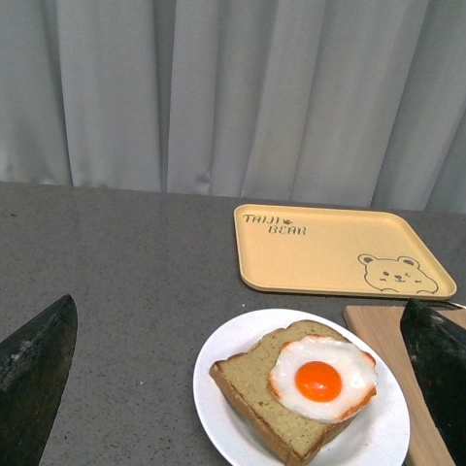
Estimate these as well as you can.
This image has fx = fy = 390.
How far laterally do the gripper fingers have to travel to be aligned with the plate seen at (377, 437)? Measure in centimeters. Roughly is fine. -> Right 15 centimeters.
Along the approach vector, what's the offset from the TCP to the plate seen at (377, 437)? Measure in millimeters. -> 127 millimeters.
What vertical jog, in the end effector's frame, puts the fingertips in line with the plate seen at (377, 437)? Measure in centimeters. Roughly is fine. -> Down 25 centimeters.
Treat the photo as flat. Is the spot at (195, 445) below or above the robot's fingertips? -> Below.
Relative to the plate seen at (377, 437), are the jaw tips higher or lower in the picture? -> Higher.
